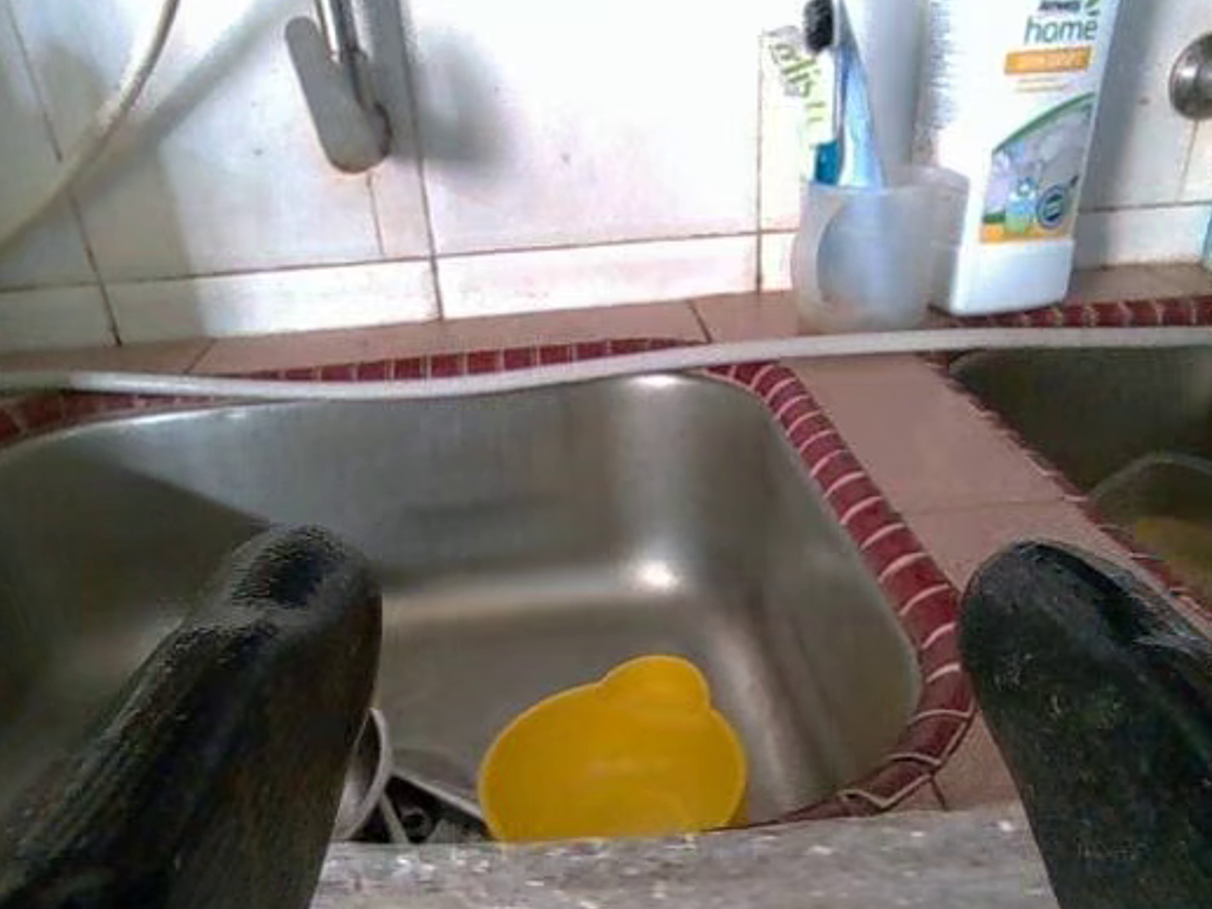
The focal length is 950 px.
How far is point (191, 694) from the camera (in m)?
0.07
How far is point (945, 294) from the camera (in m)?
0.50
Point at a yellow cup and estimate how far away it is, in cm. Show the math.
Location: (613, 753)
Edges: (484, 754), (739, 740)
Span in pixels = √((739 − 484)² + (754 − 740)²) = 255 px
True span ≈ 10.5 cm
Distance = focal length × true span ÷ span in pixels = 950 × 10.5 ÷ 255 = 39.1 cm
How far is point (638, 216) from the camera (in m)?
0.54
